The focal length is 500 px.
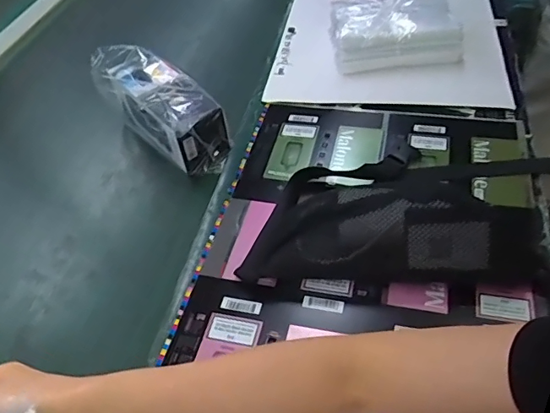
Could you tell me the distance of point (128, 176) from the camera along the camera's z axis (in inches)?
29.14

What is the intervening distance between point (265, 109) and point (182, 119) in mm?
172

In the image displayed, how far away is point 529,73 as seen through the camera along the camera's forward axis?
1.00 m

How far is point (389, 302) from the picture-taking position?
51.4cm

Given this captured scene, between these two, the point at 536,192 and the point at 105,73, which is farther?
the point at 105,73

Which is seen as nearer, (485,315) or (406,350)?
(406,350)

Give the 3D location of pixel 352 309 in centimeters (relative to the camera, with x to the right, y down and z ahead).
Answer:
(8.1, 10.7, 51.6)

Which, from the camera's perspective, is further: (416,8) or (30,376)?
(416,8)

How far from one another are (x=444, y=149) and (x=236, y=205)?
28.5cm

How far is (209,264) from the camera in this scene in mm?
562

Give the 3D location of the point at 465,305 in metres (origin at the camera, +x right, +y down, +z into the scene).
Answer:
(0.194, 0.101, 0.503)

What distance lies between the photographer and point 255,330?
1.662 ft

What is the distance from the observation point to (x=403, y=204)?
0.51 meters

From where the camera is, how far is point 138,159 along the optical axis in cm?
71.9

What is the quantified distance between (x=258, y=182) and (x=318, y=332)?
0.23m

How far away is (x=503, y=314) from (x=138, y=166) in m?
0.51

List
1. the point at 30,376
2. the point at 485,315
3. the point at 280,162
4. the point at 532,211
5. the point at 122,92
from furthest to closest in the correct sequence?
the point at 122,92, the point at 280,162, the point at 532,211, the point at 485,315, the point at 30,376

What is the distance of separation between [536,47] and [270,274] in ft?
2.58

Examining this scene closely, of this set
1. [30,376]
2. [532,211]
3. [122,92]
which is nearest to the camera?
[30,376]

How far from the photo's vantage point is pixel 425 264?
503 mm

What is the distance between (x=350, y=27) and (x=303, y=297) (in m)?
0.46

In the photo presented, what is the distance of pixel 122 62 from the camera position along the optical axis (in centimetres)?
75.7

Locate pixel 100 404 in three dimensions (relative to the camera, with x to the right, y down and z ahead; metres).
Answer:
(-0.121, 0.138, 0.349)
